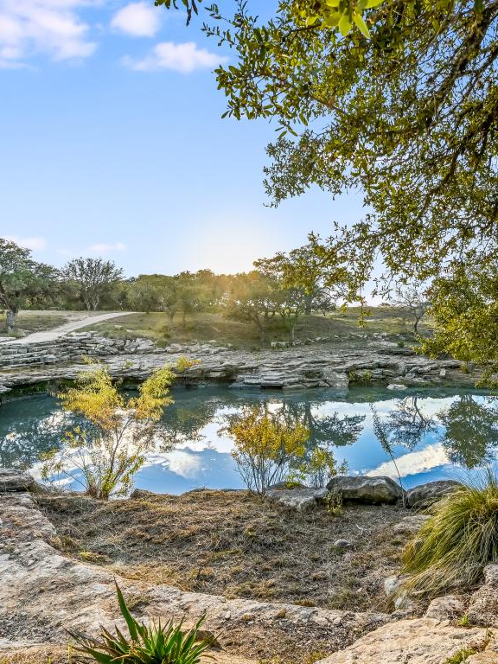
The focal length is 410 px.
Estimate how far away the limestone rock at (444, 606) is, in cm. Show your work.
Edge pixels: (426, 609), (464, 609)
Physical size: about 25.9 cm
Apparent size = 464 - 426 = 38 px
Depth = focal length * physical size / apparent size = 410 * 25.9 / 38 = 279.4 cm
